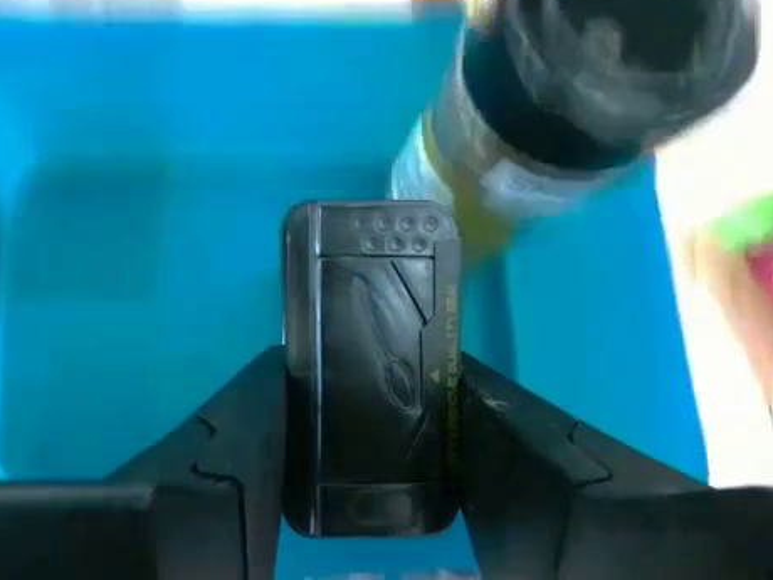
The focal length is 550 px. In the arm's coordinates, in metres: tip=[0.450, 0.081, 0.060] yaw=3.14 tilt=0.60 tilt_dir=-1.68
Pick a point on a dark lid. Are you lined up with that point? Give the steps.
Dark lid: at (605, 51)
Where the gripper would land if lowered straight down: (369, 372)
Offset right in the picture: about 0.031 m
Offset up in the picture: about 0.047 m
Picture right, in the arm's axes = (cos(yaw), sin(yaw)) = (cos(3.14), sin(3.14)) = (-1.000, 0.002)
Picture up, in the arm's axes = (-sin(yaw), cos(yaw)) = (-0.002, -1.000)
Move = offset right * picture right + offset up * picture up = 0.031 * (-1.000, 0.002) + 0.047 * (-0.002, -1.000) = (-0.031, -0.047) m
Target = tip + move = (0.450, 0.081) + (-0.031, -0.047) = (0.419, 0.034) m
Distance to move = sqrt((-0.031)^2 + (-0.047)^2) = 0.056 m
Lined up (within 0.02 m)? 0.056 >= 0.02, so no
